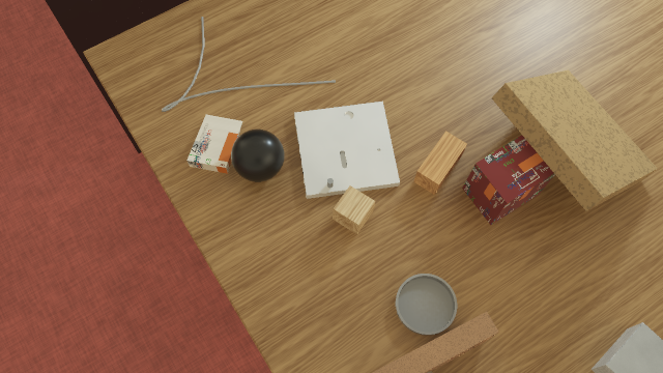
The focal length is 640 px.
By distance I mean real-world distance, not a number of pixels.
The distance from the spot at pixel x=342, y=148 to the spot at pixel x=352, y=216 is 0.106 m.
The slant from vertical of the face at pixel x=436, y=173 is 90 degrees.
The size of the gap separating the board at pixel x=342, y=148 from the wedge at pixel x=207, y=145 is 0.069 m.
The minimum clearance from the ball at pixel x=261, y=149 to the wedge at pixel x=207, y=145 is 0.010 m.
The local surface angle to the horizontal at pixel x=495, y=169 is 0 degrees.
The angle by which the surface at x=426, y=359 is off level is 0 degrees.
